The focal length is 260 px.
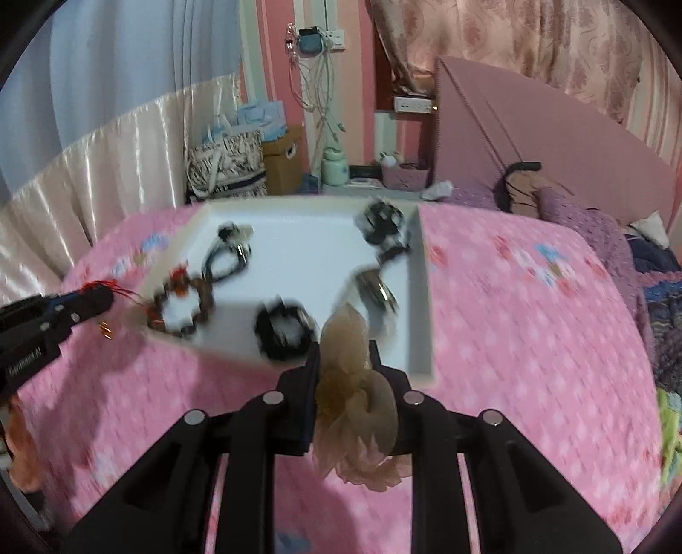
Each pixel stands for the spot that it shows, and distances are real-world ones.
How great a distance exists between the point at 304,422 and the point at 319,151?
1.157 m

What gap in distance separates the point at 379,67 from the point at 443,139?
380mm

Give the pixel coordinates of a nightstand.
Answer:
(355, 191)

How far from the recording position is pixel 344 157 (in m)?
1.013

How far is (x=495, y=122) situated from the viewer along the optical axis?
73.8cm

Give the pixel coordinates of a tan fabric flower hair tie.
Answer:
[354, 384]

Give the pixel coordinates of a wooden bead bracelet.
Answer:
(179, 309)

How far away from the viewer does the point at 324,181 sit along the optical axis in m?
1.076

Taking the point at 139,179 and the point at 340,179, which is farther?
the point at 340,179

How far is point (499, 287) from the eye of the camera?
0.860 ft

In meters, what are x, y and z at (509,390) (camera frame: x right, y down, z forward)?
(0.152, 0.101, 0.188)

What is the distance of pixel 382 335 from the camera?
0.244 meters

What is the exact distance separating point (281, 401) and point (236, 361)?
0.152 metres

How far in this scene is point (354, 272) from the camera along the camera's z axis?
11.77 inches

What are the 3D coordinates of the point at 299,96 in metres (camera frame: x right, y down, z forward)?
(-0.174, -0.750, 0.875)

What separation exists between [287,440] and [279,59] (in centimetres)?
117.2

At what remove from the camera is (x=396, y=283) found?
285 mm

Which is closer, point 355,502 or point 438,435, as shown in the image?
point 438,435

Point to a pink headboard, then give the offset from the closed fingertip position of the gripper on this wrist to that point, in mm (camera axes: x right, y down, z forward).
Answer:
[533,141], offset (775, -596, 611)

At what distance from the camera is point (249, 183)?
74.2 centimetres

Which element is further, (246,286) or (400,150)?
(400,150)
